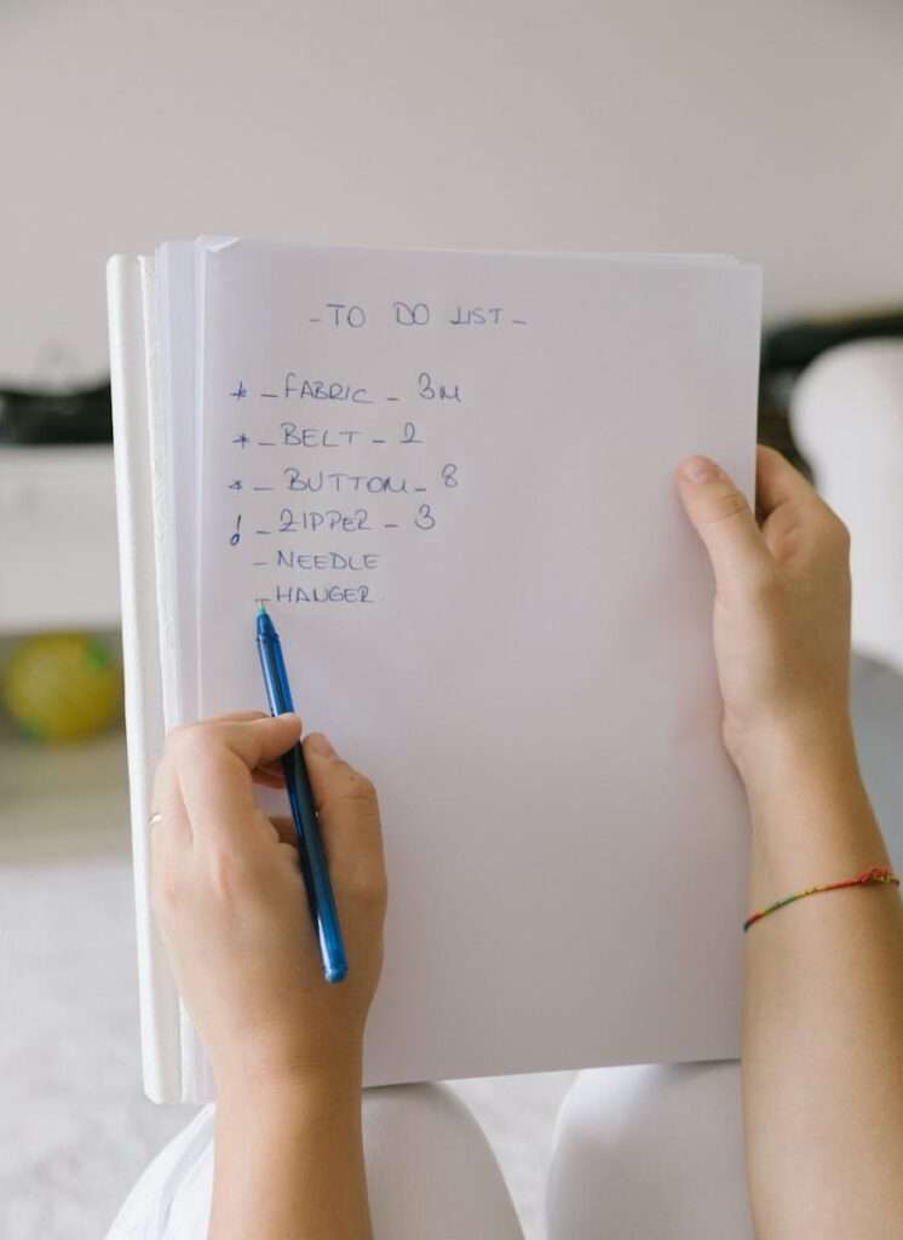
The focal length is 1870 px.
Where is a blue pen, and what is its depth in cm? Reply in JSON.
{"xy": [303, 808], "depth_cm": 62.9}
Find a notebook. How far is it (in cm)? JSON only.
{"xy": [455, 615], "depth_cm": 72.1}
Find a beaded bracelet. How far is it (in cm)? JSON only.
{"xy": [832, 887], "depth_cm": 68.4}
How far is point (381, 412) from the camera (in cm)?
70.6
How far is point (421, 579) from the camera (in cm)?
71.6
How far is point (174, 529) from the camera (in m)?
0.693
